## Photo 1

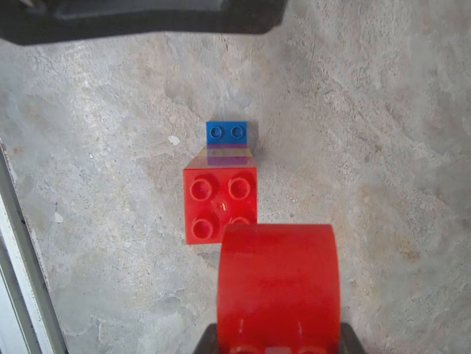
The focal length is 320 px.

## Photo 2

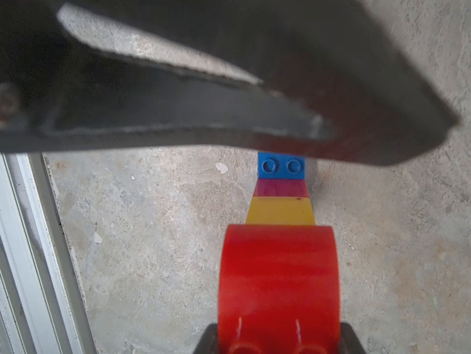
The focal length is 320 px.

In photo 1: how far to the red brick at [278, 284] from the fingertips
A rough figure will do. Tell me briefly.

Estimated at 2 cm.

